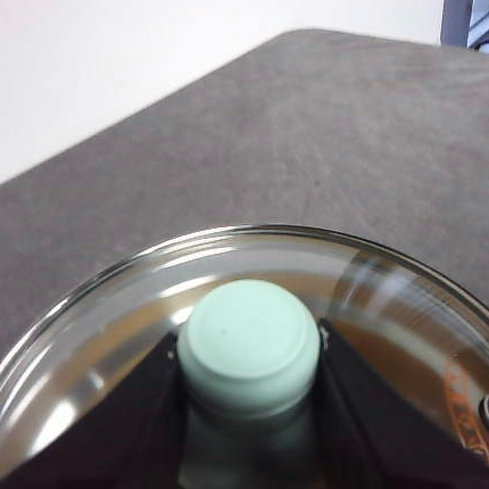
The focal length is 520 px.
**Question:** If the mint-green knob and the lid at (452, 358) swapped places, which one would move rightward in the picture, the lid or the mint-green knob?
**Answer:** the mint-green knob

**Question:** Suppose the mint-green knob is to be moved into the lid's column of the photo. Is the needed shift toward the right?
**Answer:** yes

